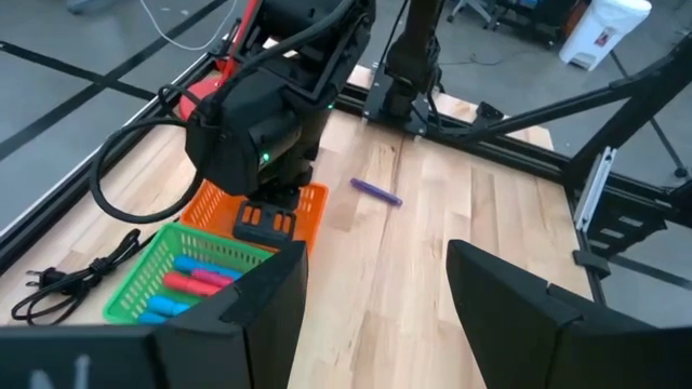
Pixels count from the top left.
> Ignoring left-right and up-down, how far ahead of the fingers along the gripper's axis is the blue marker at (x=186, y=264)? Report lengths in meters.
roughly 0.255 m
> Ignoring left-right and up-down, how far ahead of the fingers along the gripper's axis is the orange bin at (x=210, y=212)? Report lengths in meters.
roughly 0.326 m
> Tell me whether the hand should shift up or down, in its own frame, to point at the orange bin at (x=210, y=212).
down
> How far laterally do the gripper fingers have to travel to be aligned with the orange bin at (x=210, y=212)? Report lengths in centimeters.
left by 19.3 cm
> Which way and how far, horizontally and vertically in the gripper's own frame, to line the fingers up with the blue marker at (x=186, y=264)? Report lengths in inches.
left by 7.8 in, down by 6.1 in
